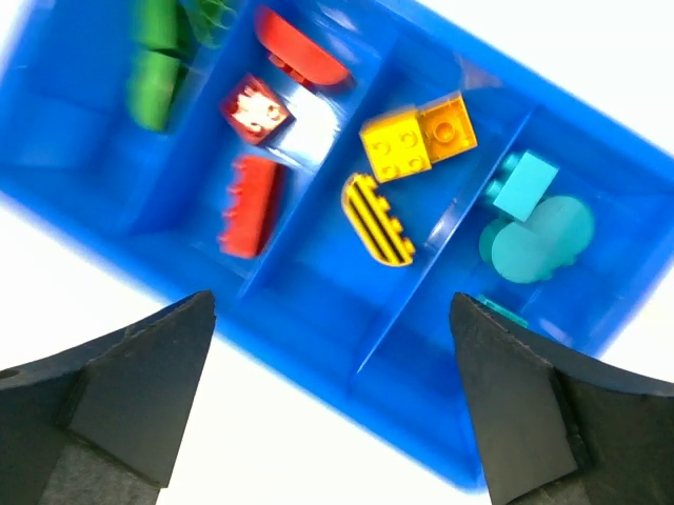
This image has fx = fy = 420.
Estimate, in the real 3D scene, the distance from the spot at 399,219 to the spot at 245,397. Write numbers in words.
One hundred eighty-two millimetres.
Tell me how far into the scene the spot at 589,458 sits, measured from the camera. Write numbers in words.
Sixty-four millimetres.
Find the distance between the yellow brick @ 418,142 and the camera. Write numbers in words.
Two hundred thirty-five millimetres.
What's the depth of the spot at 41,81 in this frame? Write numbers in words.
Two hundred thirty-four millimetres.
